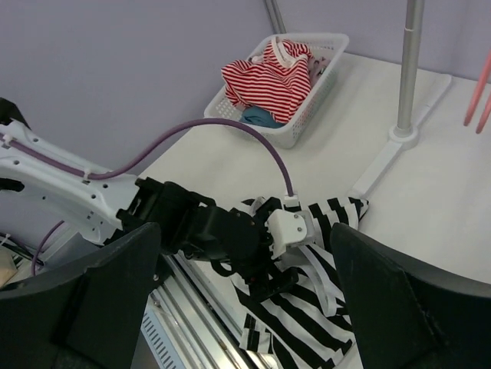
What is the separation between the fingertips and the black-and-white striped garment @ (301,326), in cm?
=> about 36.3 centimeters
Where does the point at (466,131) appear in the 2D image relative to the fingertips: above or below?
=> above
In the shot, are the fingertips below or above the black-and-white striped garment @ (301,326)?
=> above
